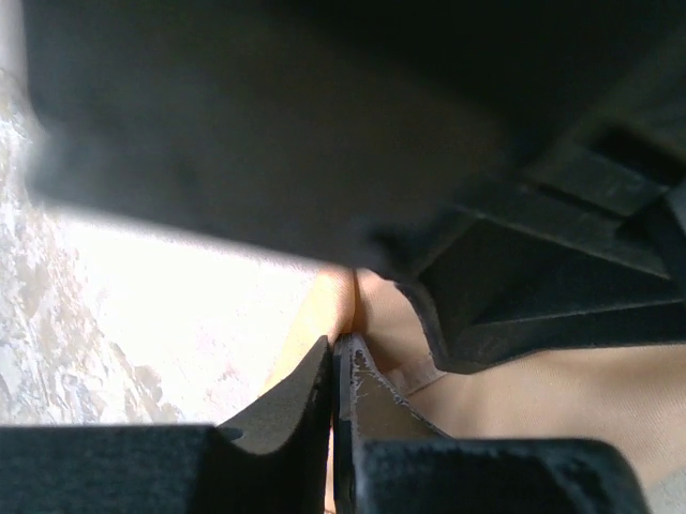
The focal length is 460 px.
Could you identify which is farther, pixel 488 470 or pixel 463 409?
pixel 463 409

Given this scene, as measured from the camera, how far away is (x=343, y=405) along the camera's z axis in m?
0.089

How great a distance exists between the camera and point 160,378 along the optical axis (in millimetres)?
213

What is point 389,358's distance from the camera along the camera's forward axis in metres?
0.146

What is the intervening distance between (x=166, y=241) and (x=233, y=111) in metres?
0.173

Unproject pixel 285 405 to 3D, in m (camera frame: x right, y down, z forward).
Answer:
(-0.011, 0.028, 0.088)

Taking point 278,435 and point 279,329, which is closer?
point 278,435

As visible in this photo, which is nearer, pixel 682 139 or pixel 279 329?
pixel 682 139

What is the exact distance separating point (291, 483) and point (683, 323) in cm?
7.1

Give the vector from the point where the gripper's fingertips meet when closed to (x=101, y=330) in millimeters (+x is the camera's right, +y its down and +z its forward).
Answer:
(-116, 9, 78)

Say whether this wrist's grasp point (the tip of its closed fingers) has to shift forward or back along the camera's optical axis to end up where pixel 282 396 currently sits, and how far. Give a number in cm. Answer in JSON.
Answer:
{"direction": "back", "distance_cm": 5.6}

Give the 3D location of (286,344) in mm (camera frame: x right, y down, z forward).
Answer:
(-21, 32, 171)

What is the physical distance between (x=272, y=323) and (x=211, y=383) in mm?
48

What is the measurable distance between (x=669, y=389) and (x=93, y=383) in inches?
9.82

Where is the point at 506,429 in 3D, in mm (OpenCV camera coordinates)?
(48, 51, 133)

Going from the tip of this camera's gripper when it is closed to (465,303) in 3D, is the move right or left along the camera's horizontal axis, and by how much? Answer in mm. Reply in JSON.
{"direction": "right", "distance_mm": 23}

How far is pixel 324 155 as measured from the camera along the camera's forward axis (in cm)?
3.2

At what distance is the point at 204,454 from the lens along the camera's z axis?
0.034m

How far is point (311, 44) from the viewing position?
2.5cm

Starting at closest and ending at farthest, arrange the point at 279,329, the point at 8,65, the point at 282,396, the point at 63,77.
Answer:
the point at 63,77 → the point at 282,396 → the point at 279,329 → the point at 8,65

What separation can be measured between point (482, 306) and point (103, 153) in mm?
73

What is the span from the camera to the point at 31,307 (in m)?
0.252

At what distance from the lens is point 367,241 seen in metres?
0.046

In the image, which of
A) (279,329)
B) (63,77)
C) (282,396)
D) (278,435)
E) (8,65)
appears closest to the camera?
(63,77)

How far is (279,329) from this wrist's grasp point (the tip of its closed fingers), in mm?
33

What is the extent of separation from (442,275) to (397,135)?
0.047 metres

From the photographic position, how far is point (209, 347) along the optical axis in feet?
0.631
